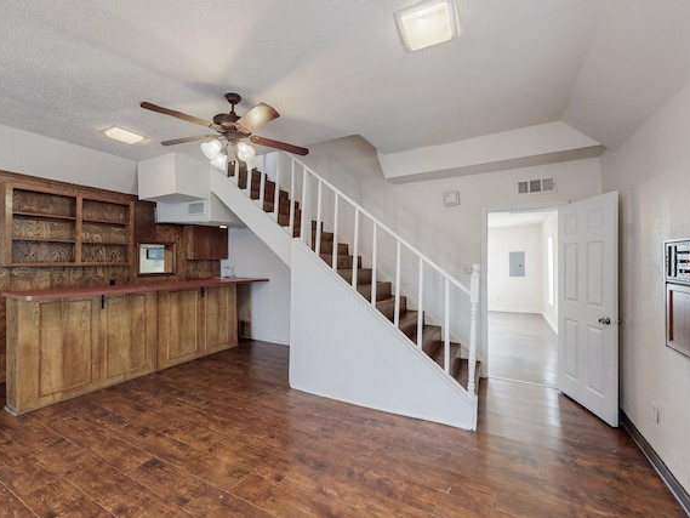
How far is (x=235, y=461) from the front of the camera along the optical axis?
7.14 ft

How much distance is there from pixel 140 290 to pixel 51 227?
145 cm

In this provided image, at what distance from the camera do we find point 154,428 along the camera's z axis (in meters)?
2.62

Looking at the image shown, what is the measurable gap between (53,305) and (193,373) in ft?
5.19

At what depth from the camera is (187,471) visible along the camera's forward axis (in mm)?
2085

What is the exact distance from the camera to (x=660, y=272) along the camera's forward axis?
6.75ft

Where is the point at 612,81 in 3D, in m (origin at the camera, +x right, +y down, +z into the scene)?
(1.81, -1.20, 2.04)

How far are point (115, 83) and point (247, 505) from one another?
10.1 feet

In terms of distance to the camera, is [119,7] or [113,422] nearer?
[119,7]

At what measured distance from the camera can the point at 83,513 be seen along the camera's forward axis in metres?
1.75

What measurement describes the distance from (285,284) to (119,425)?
287 cm

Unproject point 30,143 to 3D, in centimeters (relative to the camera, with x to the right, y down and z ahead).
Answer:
(-338, -124, 346)

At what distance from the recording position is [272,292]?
5.37 meters

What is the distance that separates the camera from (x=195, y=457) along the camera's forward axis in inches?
87.6

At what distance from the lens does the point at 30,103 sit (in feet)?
9.11

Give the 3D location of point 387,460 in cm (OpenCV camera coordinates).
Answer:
(30, 141, 217)

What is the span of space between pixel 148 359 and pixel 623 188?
17.5ft

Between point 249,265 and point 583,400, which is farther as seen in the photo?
point 249,265

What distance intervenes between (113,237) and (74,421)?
99.3 inches

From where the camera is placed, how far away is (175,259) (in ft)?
16.5

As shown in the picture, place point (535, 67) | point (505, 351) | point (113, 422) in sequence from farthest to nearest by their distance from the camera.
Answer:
point (505, 351) > point (113, 422) > point (535, 67)

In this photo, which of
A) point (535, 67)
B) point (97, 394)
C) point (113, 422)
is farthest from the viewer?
point (97, 394)

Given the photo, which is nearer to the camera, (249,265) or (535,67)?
(535,67)
